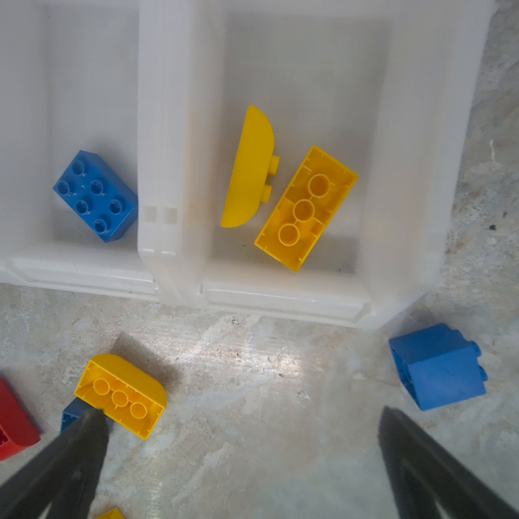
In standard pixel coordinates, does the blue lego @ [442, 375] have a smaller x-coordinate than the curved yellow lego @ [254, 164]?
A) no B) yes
A)
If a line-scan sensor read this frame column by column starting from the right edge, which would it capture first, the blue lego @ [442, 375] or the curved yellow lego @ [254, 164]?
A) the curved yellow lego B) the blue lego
B)
